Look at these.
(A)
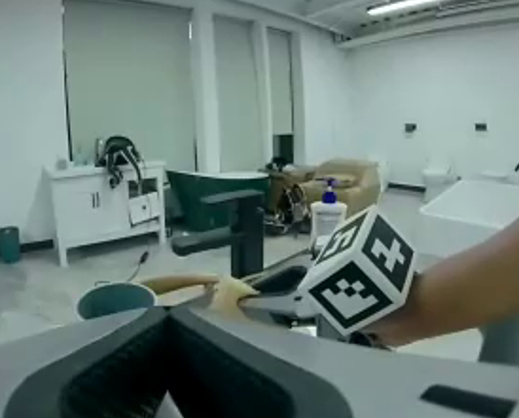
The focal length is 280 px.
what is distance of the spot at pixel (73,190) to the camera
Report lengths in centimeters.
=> Roughly 187 centimetres.
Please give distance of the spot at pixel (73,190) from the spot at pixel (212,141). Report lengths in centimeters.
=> It's about 183 centimetres.
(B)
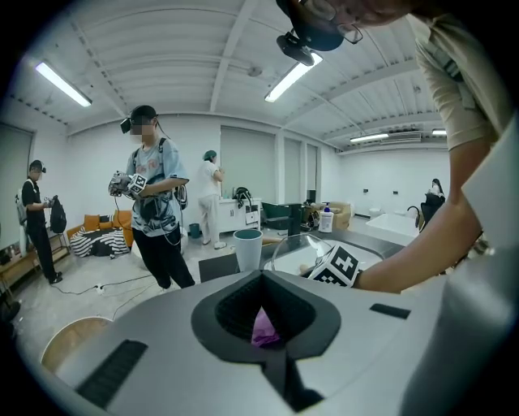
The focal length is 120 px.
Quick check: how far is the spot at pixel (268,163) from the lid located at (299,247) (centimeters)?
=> I get 313 centimetres.
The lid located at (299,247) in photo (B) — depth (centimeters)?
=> Roughly 48 centimetres from the viewpoint.
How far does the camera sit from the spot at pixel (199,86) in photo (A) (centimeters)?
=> I'd estimate 307 centimetres.
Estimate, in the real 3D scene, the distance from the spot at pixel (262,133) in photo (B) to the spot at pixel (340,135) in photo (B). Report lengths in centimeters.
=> The distance is about 240 centimetres.
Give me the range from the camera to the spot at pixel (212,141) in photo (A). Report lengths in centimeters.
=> About 331 centimetres.
